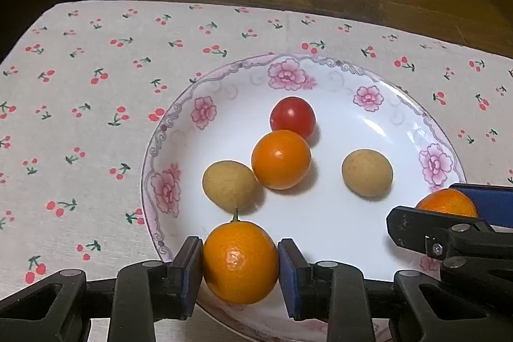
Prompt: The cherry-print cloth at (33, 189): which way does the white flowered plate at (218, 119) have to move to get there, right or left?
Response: left

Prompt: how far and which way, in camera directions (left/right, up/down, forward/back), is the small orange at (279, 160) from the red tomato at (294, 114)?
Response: left by 0.4 in, down by 1.1 in, back by 0.9 in

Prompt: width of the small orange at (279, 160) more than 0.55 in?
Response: yep

